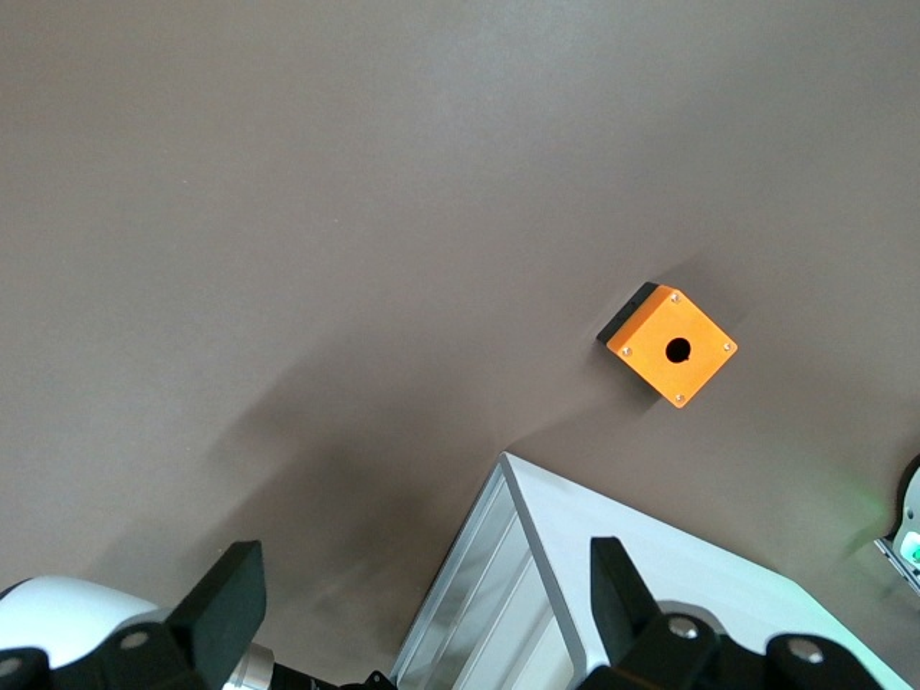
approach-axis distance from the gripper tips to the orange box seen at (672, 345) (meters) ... 0.31
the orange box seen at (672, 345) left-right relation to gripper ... right
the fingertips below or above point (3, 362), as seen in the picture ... below
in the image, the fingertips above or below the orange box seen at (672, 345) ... below
